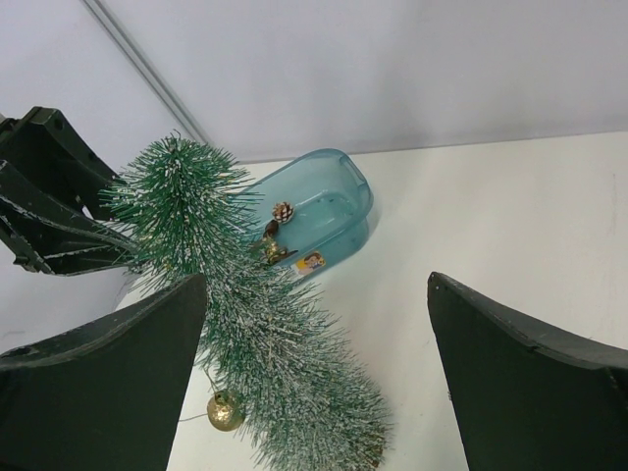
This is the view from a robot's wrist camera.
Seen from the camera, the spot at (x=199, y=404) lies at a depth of 58.0 centimetres.
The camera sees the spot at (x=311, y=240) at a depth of 70.7 centimetres.
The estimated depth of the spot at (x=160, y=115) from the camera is 95.1 centimetres.
